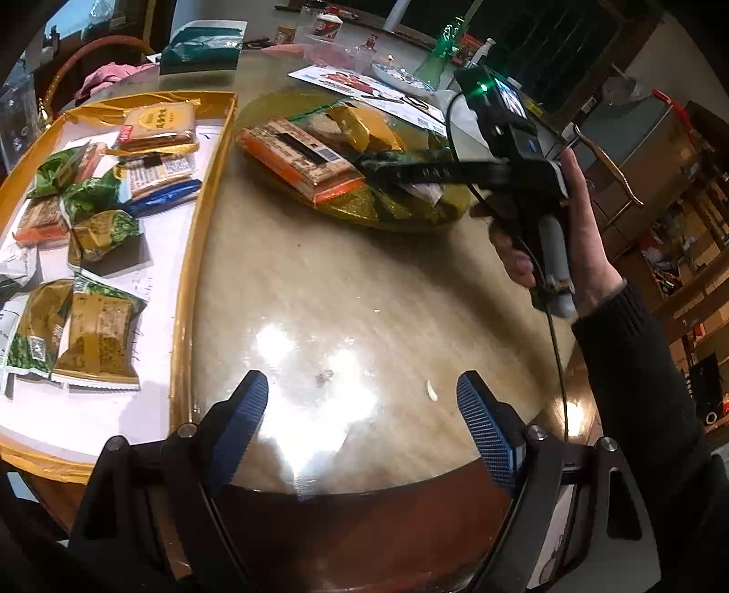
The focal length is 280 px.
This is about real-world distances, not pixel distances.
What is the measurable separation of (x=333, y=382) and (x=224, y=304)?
0.305 ft

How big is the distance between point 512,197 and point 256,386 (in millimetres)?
212

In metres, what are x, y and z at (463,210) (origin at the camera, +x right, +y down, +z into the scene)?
(0.126, -0.113, 0.322)

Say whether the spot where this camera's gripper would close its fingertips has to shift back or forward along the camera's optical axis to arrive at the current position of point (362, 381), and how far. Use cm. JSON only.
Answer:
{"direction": "forward", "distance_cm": 6.1}

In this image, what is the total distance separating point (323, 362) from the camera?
0.187m

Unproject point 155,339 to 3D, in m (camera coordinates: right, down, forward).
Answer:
(-0.111, 0.020, 0.120)

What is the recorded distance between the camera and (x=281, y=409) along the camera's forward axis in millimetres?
161

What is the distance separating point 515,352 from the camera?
0.263m

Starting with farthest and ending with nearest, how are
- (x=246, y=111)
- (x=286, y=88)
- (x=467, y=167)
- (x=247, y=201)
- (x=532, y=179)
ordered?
(x=286, y=88)
(x=246, y=111)
(x=247, y=201)
(x=467, y=167)
(x=532, y=179)

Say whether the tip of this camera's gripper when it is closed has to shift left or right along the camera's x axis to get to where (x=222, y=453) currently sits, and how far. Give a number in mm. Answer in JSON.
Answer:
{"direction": "left", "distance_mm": 42}

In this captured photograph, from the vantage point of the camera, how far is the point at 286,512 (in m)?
0.129

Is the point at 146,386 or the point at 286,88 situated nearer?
the point at 146,386

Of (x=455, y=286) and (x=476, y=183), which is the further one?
(x=455, y=286)

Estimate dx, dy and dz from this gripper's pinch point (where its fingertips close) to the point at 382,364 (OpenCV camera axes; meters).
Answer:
(0.016, 0.011, 0.073)

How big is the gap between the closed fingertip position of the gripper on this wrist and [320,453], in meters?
0.070

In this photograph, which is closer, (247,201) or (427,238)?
(247,201)

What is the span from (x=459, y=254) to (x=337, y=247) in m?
0.145

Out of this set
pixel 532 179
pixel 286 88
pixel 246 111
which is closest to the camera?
pixel 532 179

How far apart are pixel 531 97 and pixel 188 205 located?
1.869 m

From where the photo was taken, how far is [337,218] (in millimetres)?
259

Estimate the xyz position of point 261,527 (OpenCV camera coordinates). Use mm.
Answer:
(-59, 133, 118)

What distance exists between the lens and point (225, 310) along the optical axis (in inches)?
7.00

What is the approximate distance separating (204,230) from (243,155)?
0.136 m

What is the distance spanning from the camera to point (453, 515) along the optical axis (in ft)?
0.522

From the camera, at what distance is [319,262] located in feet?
0.741

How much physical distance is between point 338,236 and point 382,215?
0.154 ft

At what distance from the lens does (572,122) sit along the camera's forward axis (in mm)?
1090
